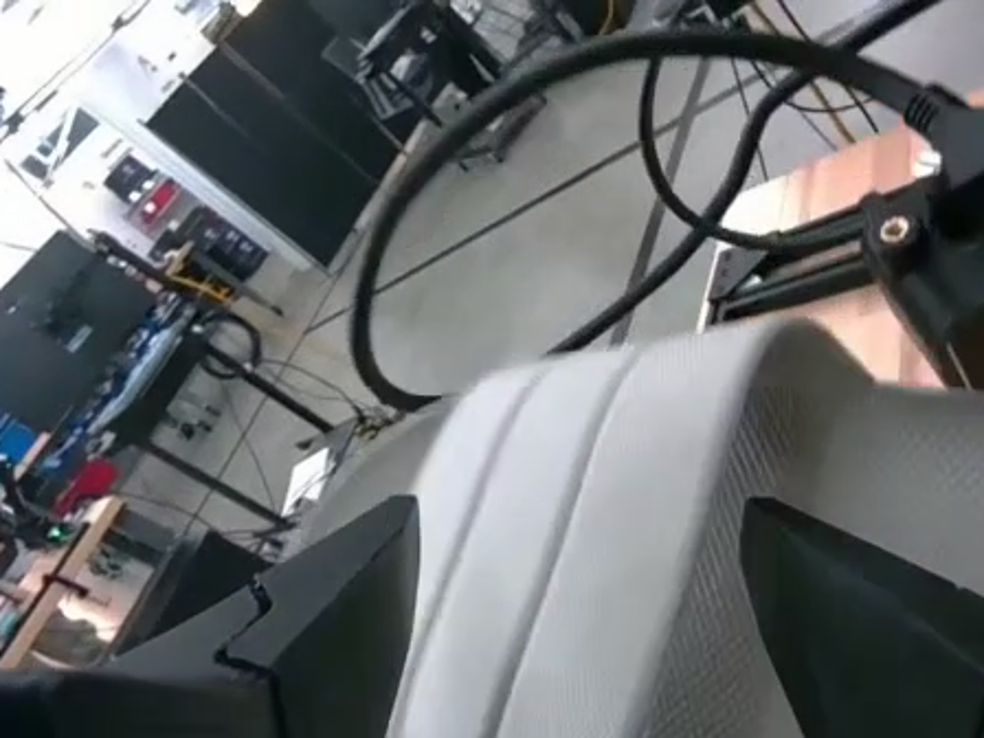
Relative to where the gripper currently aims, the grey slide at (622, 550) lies 0.6 centimetres to the right and 0.4 centimetres down.
